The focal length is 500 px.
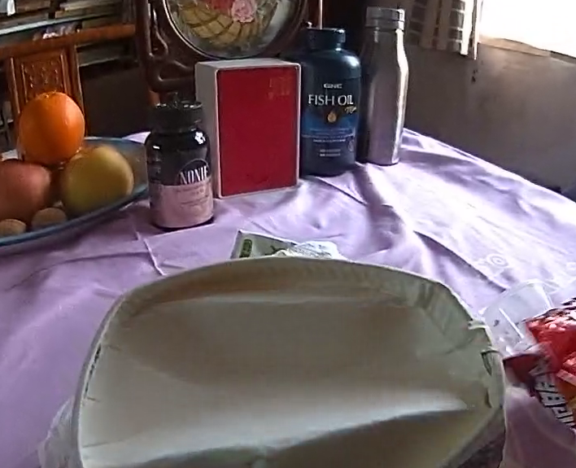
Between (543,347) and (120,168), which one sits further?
(120,168)

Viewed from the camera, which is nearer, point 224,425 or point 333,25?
point 224,425

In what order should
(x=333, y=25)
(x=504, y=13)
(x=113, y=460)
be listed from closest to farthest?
(x=113, y=460) < (x=504, y=13) < (x=333, y=25)

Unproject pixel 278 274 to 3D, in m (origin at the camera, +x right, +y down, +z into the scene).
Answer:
(-0.002, 0.008, 0.093)

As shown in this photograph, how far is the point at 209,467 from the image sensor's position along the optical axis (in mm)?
65

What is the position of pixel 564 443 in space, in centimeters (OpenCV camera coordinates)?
(16.0, 11.2, 23.7)

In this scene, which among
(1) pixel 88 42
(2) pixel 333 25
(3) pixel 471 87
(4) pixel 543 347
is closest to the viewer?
(4) pixel 543 347

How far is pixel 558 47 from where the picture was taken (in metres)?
1.20

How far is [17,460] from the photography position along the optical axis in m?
0.22

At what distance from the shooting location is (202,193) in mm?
470

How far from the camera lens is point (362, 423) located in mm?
69

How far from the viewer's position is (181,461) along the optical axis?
0.215 ft

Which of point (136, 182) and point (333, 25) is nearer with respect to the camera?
point (136, 182)

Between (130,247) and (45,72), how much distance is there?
37.45 inches

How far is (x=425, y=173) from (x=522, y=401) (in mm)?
429

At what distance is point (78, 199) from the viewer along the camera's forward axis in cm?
47.2

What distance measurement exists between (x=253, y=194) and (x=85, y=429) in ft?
1.60

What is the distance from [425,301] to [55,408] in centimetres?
24.6

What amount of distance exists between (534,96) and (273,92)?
1114mm

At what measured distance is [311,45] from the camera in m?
0.57

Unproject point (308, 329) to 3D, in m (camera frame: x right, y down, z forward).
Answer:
(0.004, 0.016, 0.086)

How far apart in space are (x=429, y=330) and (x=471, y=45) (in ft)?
4.82

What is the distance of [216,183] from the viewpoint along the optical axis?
0.54 metres
